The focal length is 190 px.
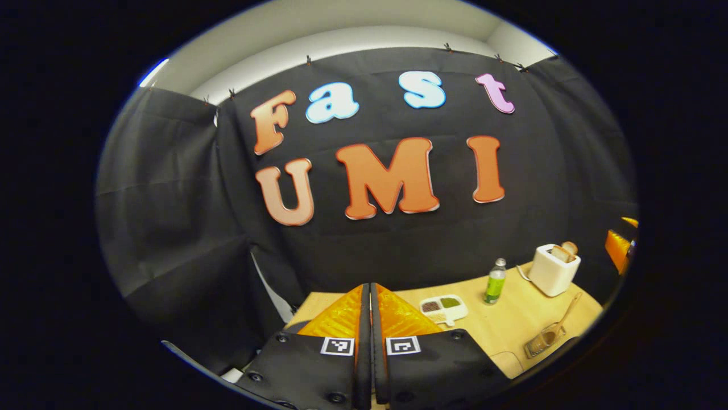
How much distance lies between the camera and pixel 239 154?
80.9 centimetres

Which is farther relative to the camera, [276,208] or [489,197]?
[276,208]

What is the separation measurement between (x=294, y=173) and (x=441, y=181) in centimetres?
59.6

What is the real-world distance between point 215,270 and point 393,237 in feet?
2.746

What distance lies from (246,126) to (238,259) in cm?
82.5

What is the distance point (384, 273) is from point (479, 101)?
94.0 centimetres

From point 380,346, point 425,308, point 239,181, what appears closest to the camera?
point 380,346

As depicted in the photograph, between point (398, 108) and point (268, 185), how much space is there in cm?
69.3

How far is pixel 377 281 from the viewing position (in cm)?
74.8

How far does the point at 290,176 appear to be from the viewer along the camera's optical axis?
0.745m

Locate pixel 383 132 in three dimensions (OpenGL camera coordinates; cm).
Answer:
(7.5, 31.9, -61.4)

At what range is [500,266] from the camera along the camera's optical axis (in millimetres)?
417

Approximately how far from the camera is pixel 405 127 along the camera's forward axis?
592mm

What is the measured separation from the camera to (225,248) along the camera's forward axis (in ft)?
2.293

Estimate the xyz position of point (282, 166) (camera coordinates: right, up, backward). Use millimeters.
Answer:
(-366, 219, -743)

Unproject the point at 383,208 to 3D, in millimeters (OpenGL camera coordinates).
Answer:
(73, 4, -668)

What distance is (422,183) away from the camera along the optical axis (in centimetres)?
61.4

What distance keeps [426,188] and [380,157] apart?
0.209 m

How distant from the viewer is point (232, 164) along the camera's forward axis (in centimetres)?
79.7

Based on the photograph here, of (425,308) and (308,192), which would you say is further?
(308,192)

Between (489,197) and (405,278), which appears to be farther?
(405,278)

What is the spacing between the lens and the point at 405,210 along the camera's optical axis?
650 mm

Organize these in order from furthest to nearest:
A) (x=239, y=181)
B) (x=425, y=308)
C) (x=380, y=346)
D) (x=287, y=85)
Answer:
(x=239, y=181) → (x=287, y=85) → (x=425, y=308) → (x=380, y=346)
